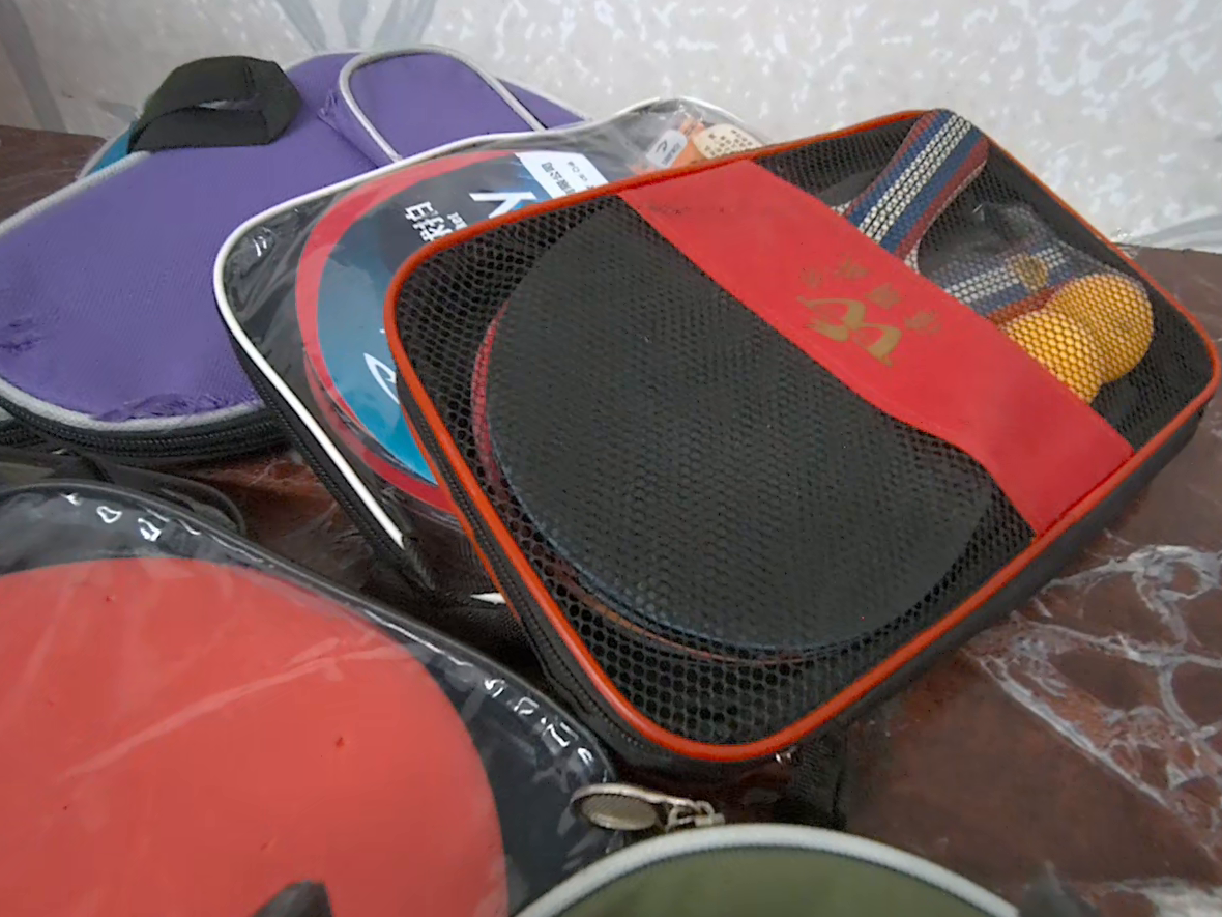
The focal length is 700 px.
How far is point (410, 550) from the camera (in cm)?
18.4
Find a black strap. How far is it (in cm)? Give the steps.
Location: (225, 101)
Edges: (211, 58), (216, 146)
Span in pixels = √((216 - 211)² + (146 - 58)²) = 88 px
True span ≈ 3.6 cm
Depth = focal length · true span / span in pixels = 700 · 3.6 / 88 = 28.6 cm
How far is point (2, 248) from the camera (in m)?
0.22
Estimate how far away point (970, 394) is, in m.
0.21
